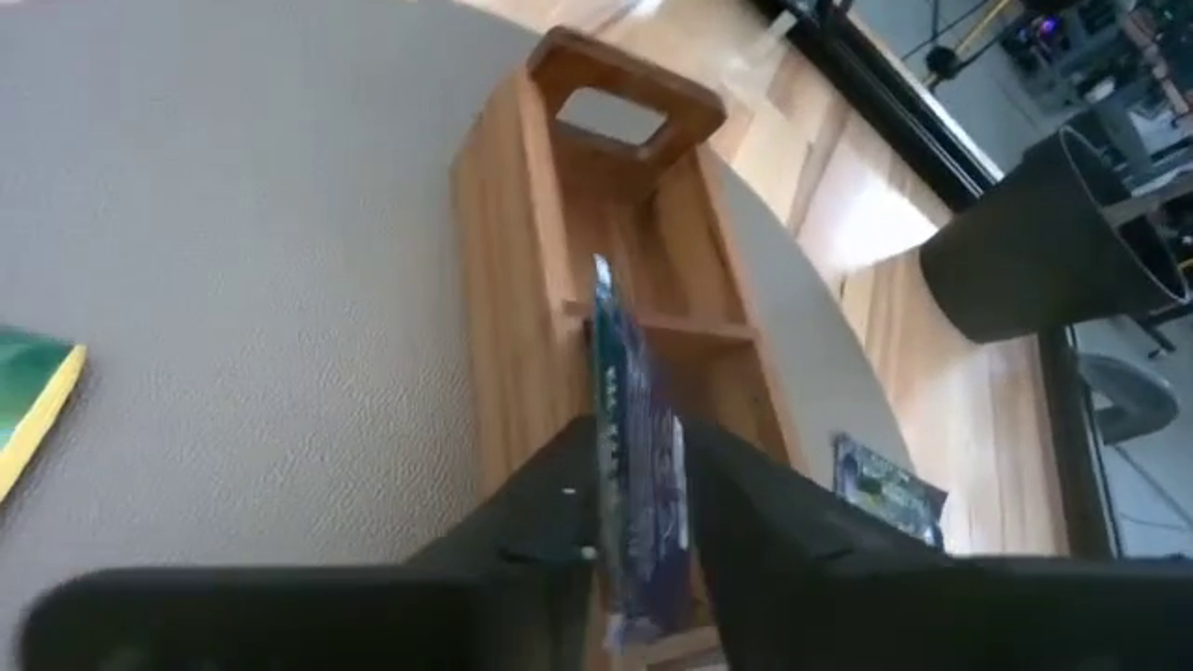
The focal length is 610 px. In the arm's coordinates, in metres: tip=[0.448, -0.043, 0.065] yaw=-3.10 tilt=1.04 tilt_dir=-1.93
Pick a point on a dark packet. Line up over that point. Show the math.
Dark packet: at (640, 431)
Going straight down, the gripper lands at: (645, 444)
Error right in the image ~ -0.001 m
Error up in the image ~ 0.002 m
Image right, in the arm's axes = (cos(yaw), sin(yaw)) = (cos(-3.10), sin(-3.10)) = (-0.999, -0.042)
Image up, in the arm's axes = (-sin(yaw), cos(yaw)) = (0.042, -0.999)
Move = error right * image right + error up * image up = -0.001 * (-0.999, -0.042) + 0.002 * (0.042, -0.999) = (0.001, -0.002) m
Target = tip + move = (0.448, -0.043) + (0.001, -0.002) = (0.449, -0.045) m
Length of the move = sqrt(0.001**2 + (-0.002)**2) = 0.002 m
Lined up to begin with (within 0.02 m)? 0.002 < 0.02, so yes
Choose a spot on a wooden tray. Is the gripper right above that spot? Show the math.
Wooden tray: at (610, 194)
Going straight down, the gripper lands at: (645, 444)
Error right in the image ~ 0.030 m (measured parallel to the ground, though from here the point appears left of the landing spot)
Error up in the image ~ 0.123 m
Image right, in the arm's axes = (cos(yaw), sin(yaw)) = (cos(-3.10), sin(-3.10)) = (-0.999, -0.042)
Image up, in the arm's axes = (-sin(yaw), cos(yaw)) = (0.042, -0.999)
Move = error right * image right + error up * image up = 0.030 * (-0.999, -0.042) + 0.123 * (0.042, -0.999) = (-0.025, -0.124) m
Target = tip + move = (0.448, -0.043) + (-0.025, -0.124) = (0.423, -0.167) m
Length of the move = sqrt((-0.025)**2 + (-0.124)**2) = 0.126 m
Lined up (within 0.02 m)? 0.126 >= 0.02, so no
